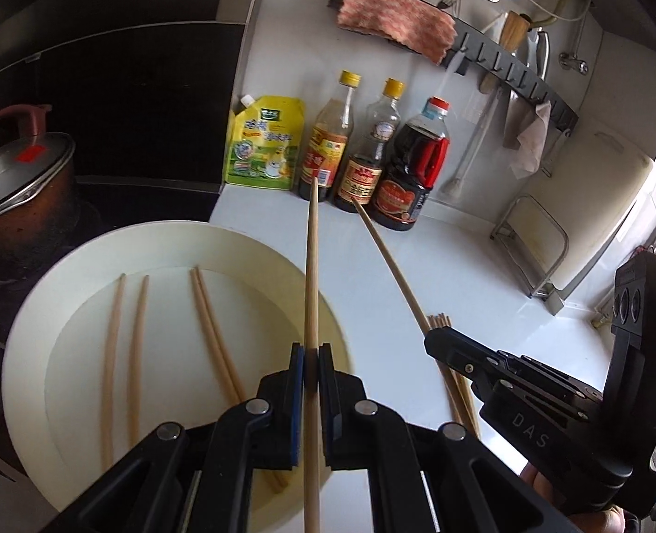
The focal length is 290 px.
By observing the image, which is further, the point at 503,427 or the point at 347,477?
the point at 347,477

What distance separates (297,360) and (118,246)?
248mm

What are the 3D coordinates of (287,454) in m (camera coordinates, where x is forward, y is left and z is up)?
(0.060, 0.010, -0.047)

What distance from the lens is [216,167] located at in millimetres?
446

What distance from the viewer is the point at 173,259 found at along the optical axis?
11.05 inches

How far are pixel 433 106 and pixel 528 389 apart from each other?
1.524 ft

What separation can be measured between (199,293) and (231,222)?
0.175 m

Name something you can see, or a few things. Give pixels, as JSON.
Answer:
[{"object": "plate", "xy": [32, 340]}]

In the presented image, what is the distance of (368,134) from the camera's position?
443mm

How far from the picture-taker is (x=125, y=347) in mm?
204

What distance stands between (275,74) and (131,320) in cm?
44.8

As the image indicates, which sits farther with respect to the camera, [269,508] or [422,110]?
[422,110]

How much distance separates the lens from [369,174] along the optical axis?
483 mm

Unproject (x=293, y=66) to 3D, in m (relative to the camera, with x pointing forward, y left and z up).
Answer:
(0.410, 0.054, 0.353)

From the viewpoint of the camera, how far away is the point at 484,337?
395mm

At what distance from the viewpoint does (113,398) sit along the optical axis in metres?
0.168

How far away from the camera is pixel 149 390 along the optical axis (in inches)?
7.38

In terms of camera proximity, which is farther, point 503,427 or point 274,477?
point 274,477
